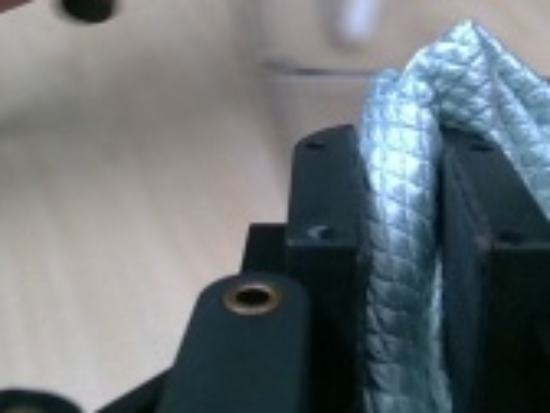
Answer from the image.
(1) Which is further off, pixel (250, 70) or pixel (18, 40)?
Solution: Pixel (18, 40)
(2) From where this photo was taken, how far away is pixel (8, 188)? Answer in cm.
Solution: 30.9 centimetres
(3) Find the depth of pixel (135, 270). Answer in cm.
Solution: 26.2 centimetres
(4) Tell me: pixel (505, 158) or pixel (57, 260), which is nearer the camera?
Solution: Pixel (505, 158)
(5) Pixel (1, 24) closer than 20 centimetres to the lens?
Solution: Nope
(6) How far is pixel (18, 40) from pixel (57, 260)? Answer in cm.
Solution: 17.7 centimetres
